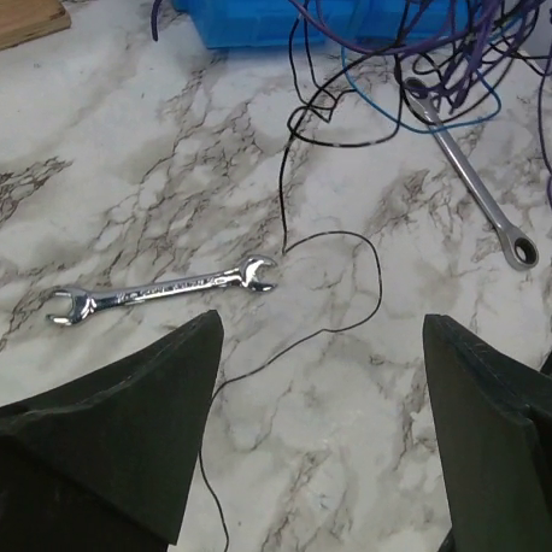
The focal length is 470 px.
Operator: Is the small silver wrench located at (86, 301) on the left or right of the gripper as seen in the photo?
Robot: left
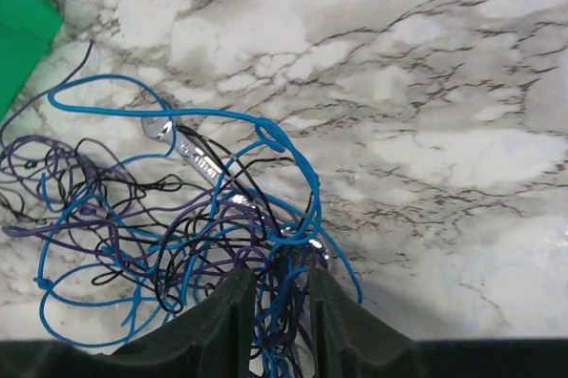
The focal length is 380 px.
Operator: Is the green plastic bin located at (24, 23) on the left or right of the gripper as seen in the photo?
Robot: left
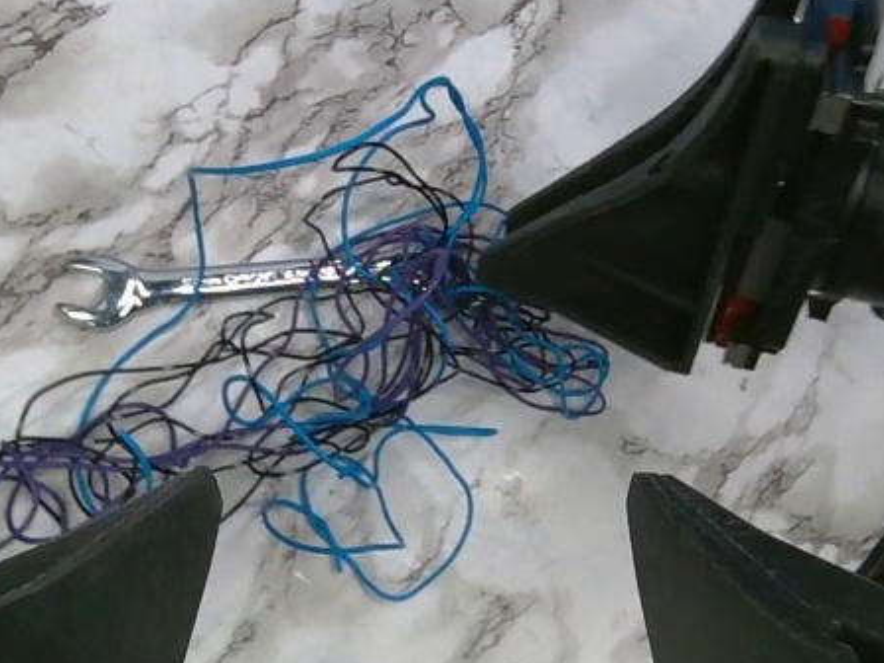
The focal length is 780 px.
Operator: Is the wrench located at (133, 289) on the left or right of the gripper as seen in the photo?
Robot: left
